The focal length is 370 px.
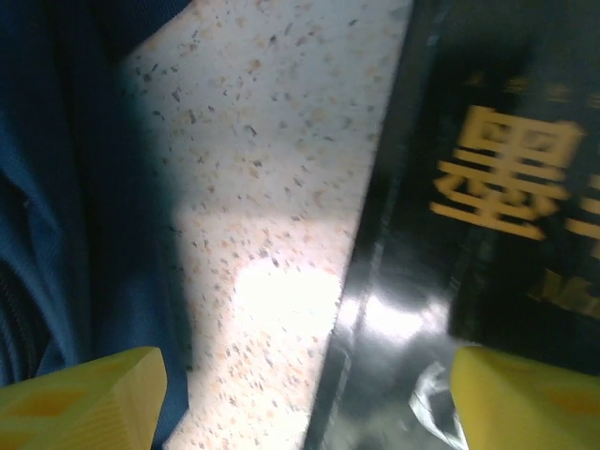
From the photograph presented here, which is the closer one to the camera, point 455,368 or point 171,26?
point 455,368

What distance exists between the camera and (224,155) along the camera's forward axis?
0.123 m

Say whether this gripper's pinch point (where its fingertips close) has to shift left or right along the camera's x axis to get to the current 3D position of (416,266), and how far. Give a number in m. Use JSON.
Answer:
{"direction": "right", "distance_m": 0.030}

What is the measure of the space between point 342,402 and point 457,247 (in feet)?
0.226

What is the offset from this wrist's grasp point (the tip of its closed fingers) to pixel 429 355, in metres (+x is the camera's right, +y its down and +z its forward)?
(0.036, 0.003, 0.014)

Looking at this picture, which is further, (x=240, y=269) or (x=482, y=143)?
(x=240, y=269)

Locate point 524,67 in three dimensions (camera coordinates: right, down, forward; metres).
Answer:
(0.048, -0.034, 0.078)

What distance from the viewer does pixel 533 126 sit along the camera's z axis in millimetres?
80

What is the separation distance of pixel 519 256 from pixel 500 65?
1.76 inches

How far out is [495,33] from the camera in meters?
0.078

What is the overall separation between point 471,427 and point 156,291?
102mm

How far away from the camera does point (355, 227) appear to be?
11.6 centimetres

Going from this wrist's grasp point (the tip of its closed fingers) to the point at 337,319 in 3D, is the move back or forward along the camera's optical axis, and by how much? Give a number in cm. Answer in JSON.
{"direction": "forward", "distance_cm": 2.6}

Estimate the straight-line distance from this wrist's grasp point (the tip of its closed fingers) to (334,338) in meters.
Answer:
0.030

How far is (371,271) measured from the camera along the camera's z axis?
0.349 ft

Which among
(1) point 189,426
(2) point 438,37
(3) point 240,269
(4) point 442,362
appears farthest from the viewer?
(1) point 189,426

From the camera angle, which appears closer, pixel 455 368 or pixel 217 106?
pixel 455 368

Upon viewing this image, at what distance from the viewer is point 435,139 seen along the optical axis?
0.290 ft

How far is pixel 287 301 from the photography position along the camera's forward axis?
0.134 meters

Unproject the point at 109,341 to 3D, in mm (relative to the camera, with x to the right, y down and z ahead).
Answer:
(-61, 36, 116)

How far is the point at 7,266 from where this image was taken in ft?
0.295

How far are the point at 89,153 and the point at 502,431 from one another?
124 mm

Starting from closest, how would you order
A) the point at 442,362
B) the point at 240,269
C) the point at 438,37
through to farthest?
the point at 438,37
the point at 442,362
the point at 240,269

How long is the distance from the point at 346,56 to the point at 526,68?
4.5cm

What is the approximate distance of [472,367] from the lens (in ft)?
0.268

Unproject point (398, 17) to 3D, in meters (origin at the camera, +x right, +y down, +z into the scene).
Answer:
(0.025, -0.054, 0.094)
